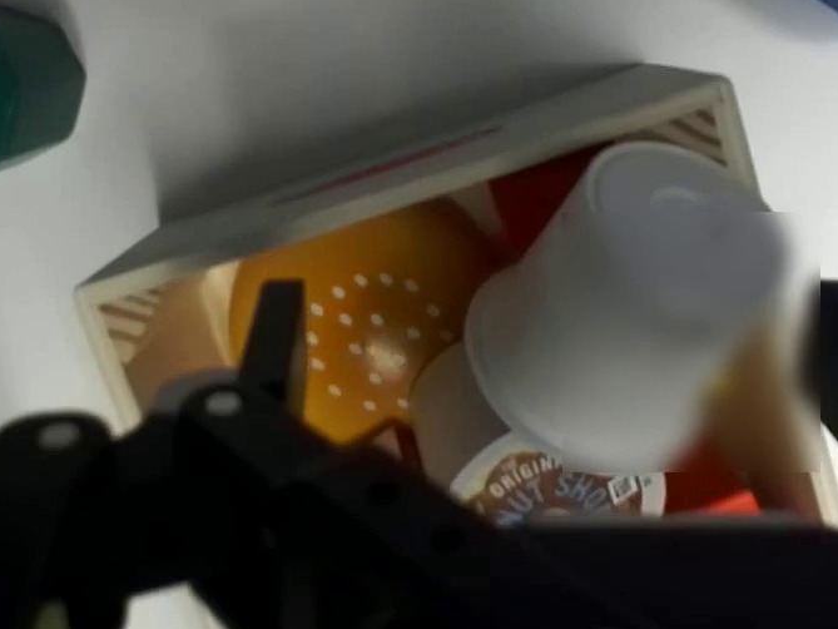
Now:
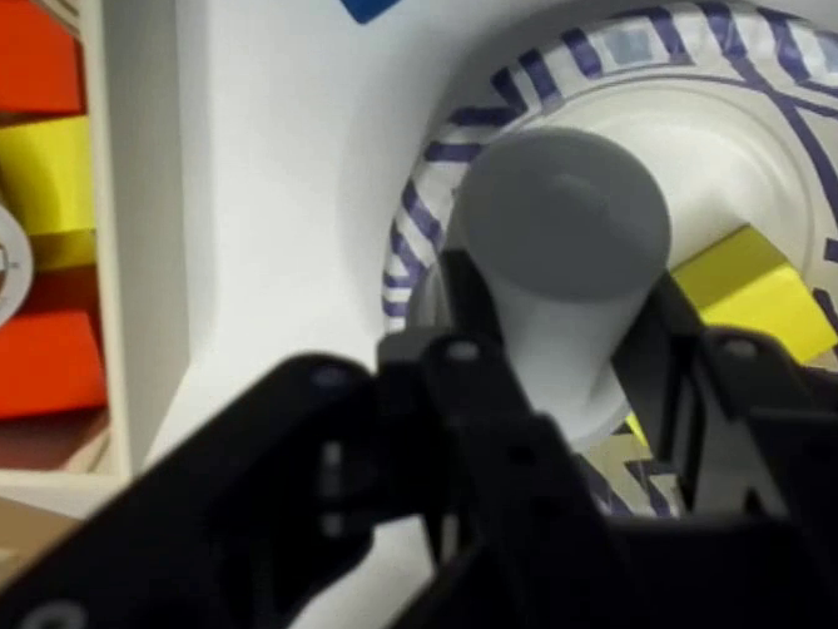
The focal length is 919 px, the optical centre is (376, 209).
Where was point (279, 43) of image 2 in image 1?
[789, 126]
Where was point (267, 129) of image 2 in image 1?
[797, 225]
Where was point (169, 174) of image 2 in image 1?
hidden
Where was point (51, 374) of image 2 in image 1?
hidden
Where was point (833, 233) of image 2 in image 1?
out of view
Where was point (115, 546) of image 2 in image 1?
on the gripper
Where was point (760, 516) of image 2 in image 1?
on the gripper
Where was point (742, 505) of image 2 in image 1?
on the gripper
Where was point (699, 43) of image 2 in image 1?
out of view
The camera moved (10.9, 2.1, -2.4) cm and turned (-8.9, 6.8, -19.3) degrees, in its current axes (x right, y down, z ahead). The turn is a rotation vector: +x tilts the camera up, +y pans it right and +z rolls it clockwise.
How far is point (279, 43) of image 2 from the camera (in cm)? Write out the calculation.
In image 1: (789, 126)
Lens distortion: small
Without the rotation = (789, 126) rotated by (8.9, -6.8, 19.3) degrees = (698, 109)
Parallax in x = 698 - 279 = 419 px
Pixels from centre = 698 - 376 = 322 px
Depth = (focal length * move right - pixels from centre * move ahead) / parallax = (919 * 10.9 - 322 * (-2.4)) / 419 = (10017.1 - (-772.8)) / 419 = 10789.9 / 419 = 25.8 cm
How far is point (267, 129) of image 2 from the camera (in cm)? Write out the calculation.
In image 1: (797, 225)
Lens distortion: small
Without the rotation = (797, 225) rotated by (8.9, -6.8, 19.3) degrees = (668, 201)
Parallax in x = 668 - 267 = 401 px
Pixels from centre = 668 - 376 = 292 px
Depth = (focal length * move right - pixels from centre * move ahead) / parallax = (919 * 10.9 - 292 * (-2.4)) / 401 = (10017.1 - (-700.8)) / 401 = 10717.9 / 401 = 26.7 cm
